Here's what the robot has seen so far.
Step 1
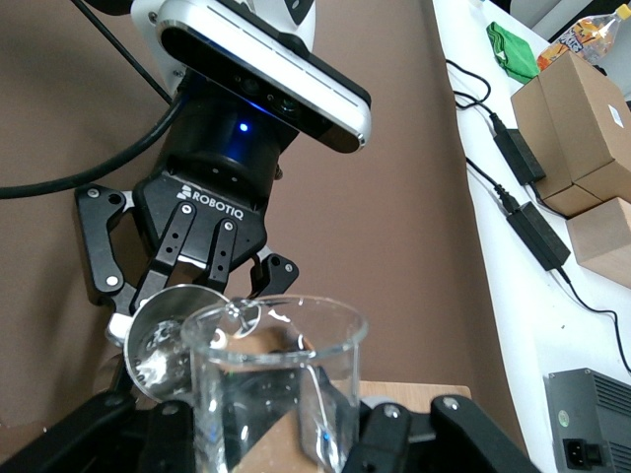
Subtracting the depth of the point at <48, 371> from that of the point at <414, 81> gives 15.6 in.
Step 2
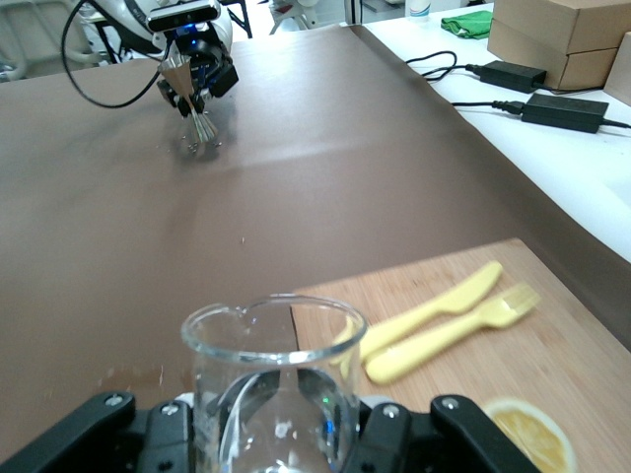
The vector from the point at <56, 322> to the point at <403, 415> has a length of 16.3 in.
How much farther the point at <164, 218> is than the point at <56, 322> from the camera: 4.7 in.
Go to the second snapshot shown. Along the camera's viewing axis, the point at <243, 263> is 16.9 in out.
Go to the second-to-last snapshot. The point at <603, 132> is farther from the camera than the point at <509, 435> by 8.1 in.
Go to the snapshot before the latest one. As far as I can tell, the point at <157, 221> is 8.2 in from the camera.
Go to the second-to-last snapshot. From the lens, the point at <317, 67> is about 8.2 in away.
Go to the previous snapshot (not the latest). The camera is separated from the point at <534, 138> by 29.1 in.
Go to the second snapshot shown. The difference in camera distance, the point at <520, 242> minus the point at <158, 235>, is -4.1 in.
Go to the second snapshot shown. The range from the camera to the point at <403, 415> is 4.3 in.
